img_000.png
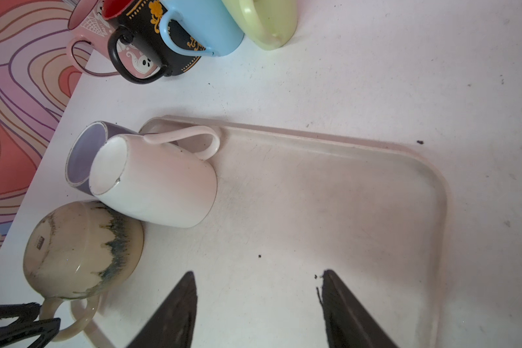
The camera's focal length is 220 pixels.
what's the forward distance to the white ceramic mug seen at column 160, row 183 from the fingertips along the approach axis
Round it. 11 cm forward.
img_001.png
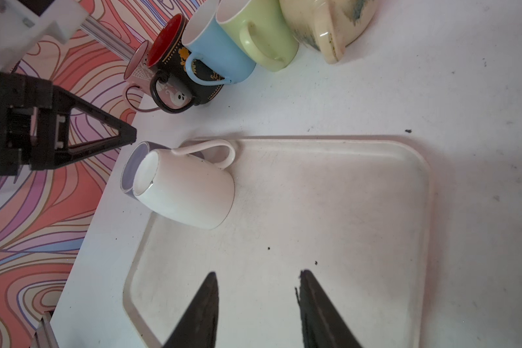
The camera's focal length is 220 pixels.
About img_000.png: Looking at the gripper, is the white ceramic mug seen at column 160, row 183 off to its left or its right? The white ceramic mug seen at column 160, row 183? left.
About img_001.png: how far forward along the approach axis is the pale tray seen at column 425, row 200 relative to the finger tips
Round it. 7 cm from the fingertips.
